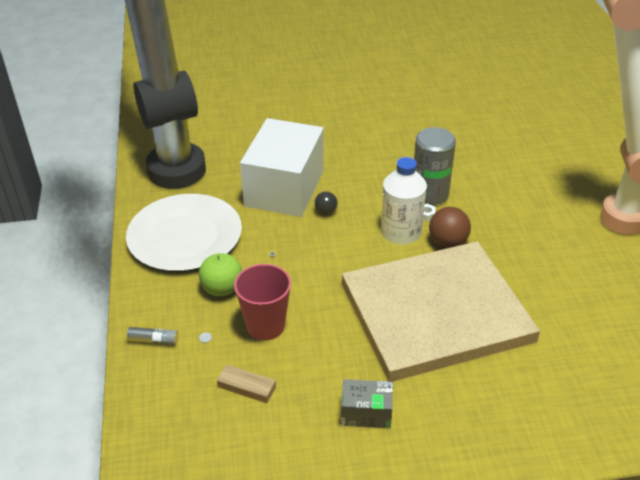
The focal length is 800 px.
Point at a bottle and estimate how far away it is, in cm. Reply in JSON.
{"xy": [403, 203], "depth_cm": 124.8}
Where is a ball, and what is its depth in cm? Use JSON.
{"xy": [449, 227], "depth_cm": 125.2}
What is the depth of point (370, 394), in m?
1.032
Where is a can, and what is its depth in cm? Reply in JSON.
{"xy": [435, 162], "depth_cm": 131.0}
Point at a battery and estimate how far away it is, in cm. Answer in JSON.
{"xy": [152, 335], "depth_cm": 114.2}
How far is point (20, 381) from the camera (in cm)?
203.4
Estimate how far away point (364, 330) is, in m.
1.165
